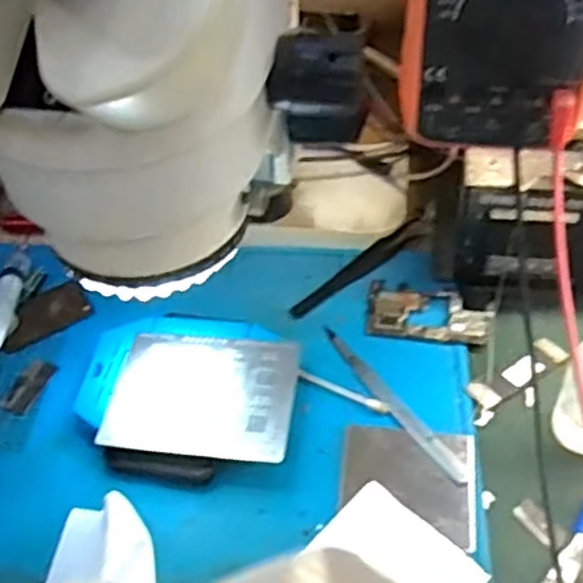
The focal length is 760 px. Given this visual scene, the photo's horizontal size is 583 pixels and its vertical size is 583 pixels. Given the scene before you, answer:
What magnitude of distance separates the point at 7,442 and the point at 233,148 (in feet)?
0.812

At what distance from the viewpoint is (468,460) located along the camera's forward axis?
408 millimetres

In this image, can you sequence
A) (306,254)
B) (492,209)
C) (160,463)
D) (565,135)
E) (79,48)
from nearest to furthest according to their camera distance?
(79,48) → (565,135) → (160,463) → (492,209) → (306,254)

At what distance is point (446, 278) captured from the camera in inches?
19.34

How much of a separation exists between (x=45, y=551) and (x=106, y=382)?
95 millimetres

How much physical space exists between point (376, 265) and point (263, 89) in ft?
0.764

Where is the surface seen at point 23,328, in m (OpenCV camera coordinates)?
(-0.172, 0.024, 0.478)

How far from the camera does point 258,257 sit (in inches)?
19.83

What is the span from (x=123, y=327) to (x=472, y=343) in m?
0.211

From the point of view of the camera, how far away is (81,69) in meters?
0.194

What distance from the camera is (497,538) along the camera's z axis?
378 millimetres

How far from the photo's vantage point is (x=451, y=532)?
0.377 metres

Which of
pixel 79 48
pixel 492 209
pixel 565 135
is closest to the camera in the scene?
pixel 79 48

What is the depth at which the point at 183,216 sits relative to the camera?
0.284 m

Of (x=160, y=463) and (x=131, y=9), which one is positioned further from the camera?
(x=160, y=463)

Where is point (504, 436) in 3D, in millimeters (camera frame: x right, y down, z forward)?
(116, 79, 418)

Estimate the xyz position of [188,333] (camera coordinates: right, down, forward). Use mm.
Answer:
(-62, 25, 452)

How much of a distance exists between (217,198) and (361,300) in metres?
0.212

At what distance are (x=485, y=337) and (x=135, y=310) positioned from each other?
0.214 m

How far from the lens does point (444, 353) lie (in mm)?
459

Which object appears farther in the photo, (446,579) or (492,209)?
(492,209)

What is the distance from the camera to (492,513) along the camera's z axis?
15.28 inches

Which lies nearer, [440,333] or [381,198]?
[440,333]
